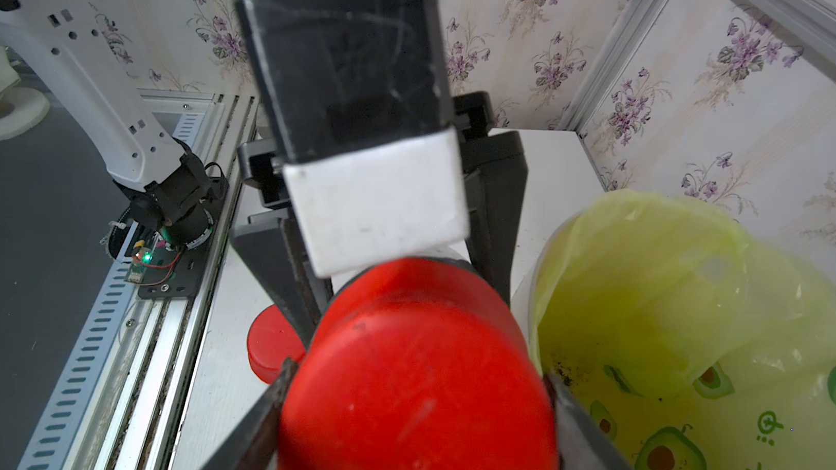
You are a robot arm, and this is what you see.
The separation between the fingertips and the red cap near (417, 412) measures 3.0cm.
